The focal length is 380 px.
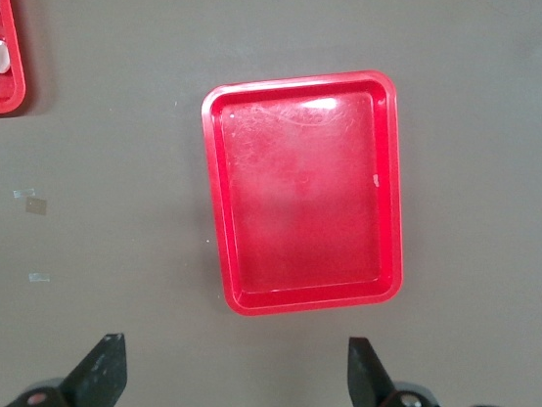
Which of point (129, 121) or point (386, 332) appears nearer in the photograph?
point (129, 121)

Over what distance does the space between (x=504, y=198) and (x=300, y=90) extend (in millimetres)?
348

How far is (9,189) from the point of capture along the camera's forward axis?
55.1 centimetres

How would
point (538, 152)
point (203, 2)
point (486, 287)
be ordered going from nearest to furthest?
point (203, 2), point (538, 152), point (486, 287)

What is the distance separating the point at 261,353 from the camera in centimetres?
60.9

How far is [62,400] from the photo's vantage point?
0.355 ft

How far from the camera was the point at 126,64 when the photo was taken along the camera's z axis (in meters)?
0.525

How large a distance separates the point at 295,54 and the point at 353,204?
0.761 ft

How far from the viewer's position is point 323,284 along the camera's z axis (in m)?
0.590

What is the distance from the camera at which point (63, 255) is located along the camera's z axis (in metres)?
0.571

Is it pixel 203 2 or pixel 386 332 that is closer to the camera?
pixel 203 2

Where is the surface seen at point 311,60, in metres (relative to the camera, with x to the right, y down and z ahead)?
(0.056, -0.200, 0.531)

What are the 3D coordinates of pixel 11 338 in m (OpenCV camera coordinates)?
(-0.416, 0.216, 0.593)

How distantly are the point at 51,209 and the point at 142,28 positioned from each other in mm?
295

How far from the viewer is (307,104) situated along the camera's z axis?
0.542 metres

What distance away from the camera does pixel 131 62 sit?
1.720 feet

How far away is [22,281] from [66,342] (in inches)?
4.69

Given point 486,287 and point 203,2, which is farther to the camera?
point 486,287

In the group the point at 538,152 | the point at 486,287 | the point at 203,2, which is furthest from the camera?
the point at 486,287

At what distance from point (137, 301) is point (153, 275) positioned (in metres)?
0.051

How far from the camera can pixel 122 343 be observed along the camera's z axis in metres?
0.148

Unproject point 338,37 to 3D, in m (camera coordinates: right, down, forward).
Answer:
(0.093, -0.230, 0.526)

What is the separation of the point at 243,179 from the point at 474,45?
1.239 feet
